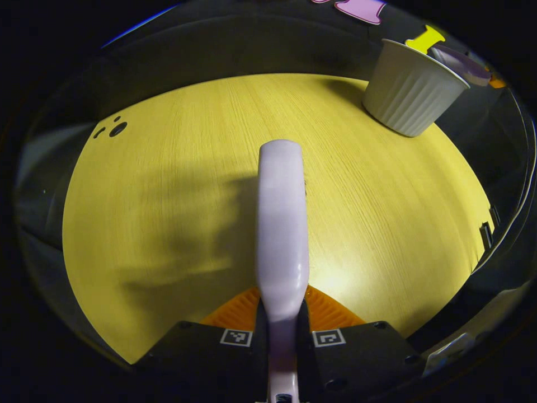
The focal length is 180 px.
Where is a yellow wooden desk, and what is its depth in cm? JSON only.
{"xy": [156, 184], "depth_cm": 20.0}
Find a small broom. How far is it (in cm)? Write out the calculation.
Position in the image: (282, 224)
Opposite edges: (255, 271), (309, 271)
Span in pixels = 309 - 255 = 54 px
True span ≈ 3.3 cm
Distance = focal length · true span / span in pixels = 180 · 3.3 / 54 = 11.0 cm
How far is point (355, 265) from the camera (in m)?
0.188
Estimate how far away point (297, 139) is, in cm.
25.6
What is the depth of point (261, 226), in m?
0.113
